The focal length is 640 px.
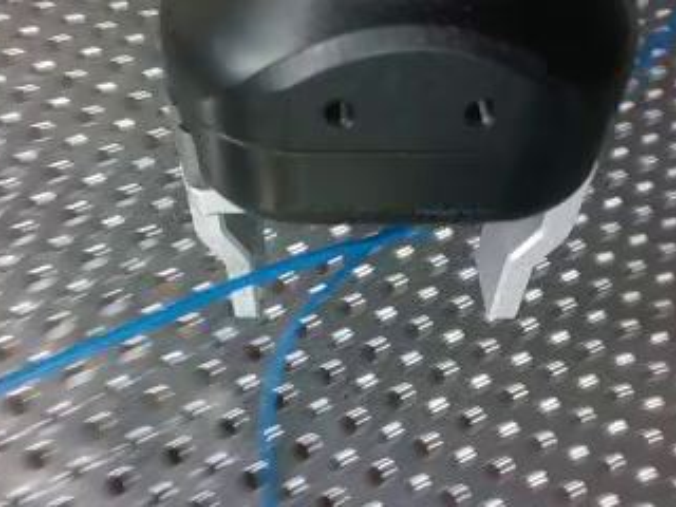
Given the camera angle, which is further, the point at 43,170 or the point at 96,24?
the point at 96,24

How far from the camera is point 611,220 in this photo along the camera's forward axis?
0.290m

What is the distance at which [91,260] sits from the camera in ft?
0.789

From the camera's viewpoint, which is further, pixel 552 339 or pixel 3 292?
pixel 552 339

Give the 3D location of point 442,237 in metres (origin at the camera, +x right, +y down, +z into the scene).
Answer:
(0.044, -0.007, 0.272)

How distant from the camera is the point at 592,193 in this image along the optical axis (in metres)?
0.294

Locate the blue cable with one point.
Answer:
[189,307]

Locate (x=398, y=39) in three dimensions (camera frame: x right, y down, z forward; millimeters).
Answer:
(6, -23, 70)

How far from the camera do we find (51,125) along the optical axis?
0.260m

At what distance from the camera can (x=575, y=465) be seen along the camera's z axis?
0.794 ft

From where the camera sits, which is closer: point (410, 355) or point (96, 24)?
point (410, 355)

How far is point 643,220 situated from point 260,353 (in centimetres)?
18.2

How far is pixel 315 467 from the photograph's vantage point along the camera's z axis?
0.225 metres

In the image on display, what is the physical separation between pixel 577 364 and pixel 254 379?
5.09 inches

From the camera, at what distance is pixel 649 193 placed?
0.300 m

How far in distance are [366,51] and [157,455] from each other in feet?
0.607

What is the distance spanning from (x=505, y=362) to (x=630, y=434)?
0.055 meters

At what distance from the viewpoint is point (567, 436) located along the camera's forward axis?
24.6 cm
